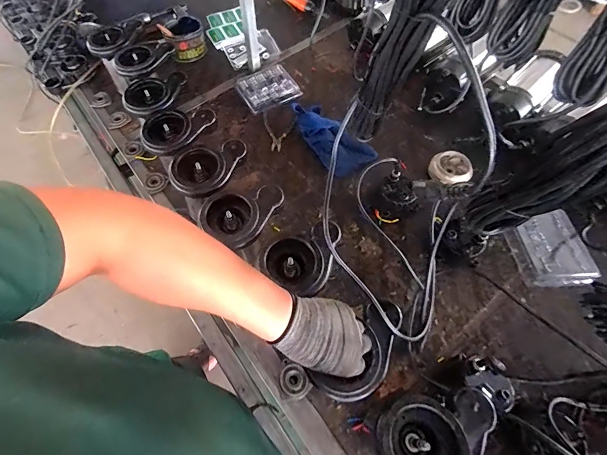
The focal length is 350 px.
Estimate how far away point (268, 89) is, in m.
1.071
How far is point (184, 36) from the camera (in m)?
1.152
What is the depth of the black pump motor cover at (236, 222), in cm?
68.0
